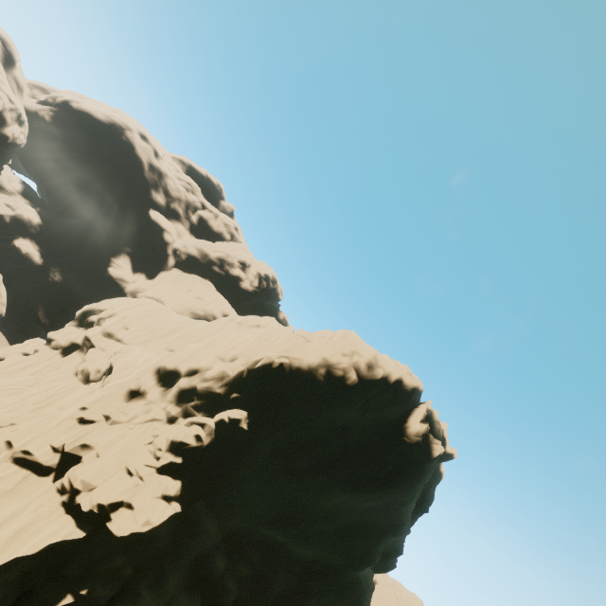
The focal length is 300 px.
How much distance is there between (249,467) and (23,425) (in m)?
13.4

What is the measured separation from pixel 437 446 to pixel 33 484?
2536cm

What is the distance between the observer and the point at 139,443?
61.8 ft

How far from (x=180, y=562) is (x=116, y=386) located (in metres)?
12.2

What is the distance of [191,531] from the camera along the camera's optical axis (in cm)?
1747

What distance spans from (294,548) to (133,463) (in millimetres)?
15196

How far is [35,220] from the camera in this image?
70938 mm

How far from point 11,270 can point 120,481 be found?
74739mm

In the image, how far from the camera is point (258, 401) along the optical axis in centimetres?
1948

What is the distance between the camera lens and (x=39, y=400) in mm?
22625

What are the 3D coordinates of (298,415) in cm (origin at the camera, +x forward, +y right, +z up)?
(2069, -29, -766)

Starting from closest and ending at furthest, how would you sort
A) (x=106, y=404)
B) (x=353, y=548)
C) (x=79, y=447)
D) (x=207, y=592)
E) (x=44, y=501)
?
(x=44, y=501) → (x=79, y=447) → (x=207, y=592) → (x=106, y=404) → (x=353, y=548)

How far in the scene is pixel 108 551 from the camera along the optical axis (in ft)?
48.5

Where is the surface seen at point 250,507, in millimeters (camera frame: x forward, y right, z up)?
(21141, -3667, -14237)

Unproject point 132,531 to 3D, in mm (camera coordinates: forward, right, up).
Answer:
(14289, -8060, -10784)

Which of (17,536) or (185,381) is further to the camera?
(185,381)

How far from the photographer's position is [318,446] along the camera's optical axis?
2123 centimetres

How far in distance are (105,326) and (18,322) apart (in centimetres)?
5275

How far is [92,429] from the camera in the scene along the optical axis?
18.8 m

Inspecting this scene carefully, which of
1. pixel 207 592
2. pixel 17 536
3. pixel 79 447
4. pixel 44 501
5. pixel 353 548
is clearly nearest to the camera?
pixel 17 536

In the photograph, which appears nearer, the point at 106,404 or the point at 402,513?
the point at 106,404

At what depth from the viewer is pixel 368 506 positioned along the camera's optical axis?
22438 millimetres

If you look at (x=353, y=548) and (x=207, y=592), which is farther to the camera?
(x=353, y=548)
